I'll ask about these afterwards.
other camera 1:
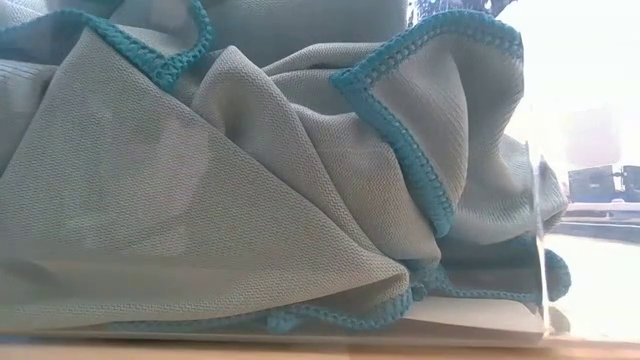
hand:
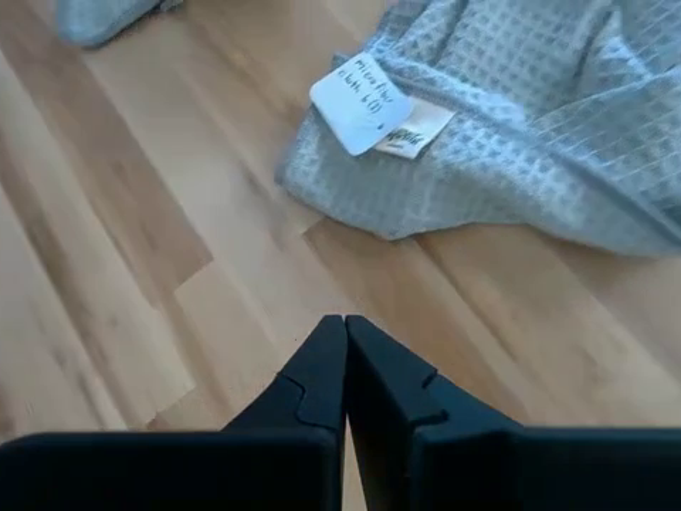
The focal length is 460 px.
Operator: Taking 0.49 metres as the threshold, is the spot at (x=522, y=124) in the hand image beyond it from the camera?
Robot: No
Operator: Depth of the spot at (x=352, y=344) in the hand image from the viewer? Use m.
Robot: 0.088
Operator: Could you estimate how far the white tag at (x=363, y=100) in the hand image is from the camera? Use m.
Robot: 0.222
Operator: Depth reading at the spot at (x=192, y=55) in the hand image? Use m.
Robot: 0.272
